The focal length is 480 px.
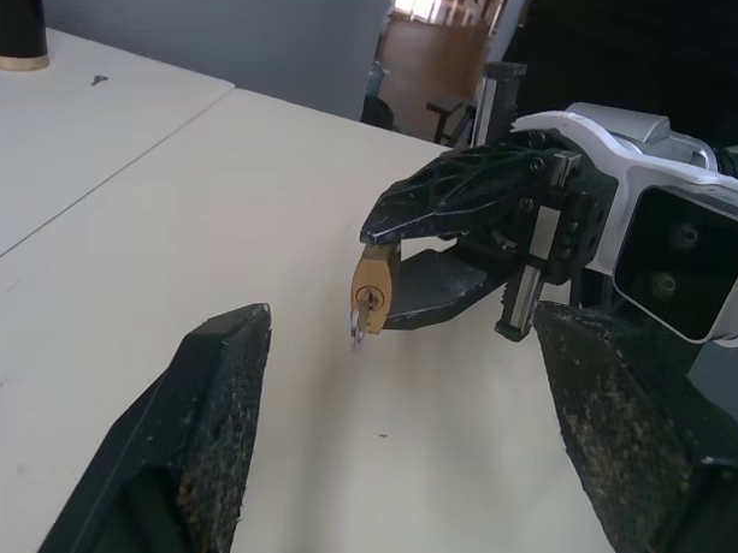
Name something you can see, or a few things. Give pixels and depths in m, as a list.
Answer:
- padlock [375,283]: 0.128 m
- key [359,323]: 0.134 m

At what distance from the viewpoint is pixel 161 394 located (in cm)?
6.7

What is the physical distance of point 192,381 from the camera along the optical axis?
2.69 inches

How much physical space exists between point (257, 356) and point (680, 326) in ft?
0.418

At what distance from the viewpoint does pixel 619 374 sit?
2.81 inches

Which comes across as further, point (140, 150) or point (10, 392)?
point (140, 150)

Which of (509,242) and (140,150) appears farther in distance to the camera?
(140,150)

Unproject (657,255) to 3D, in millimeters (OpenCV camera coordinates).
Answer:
(90, -7, 149)

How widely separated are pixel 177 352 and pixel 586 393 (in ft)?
0.222

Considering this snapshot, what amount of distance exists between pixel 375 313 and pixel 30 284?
0.782ft

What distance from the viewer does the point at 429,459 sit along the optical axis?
24.2 centimetres

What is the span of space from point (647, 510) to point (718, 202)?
0.109m

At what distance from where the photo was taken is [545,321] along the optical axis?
97 millimetres

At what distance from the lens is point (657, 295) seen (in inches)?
5.90

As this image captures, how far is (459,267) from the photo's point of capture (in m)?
0.169

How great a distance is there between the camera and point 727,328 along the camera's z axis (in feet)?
0.451

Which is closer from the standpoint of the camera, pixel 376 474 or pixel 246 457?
pixel 246 457

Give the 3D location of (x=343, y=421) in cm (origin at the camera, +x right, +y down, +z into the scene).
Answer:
(-1.3, 7.6, 24.7)
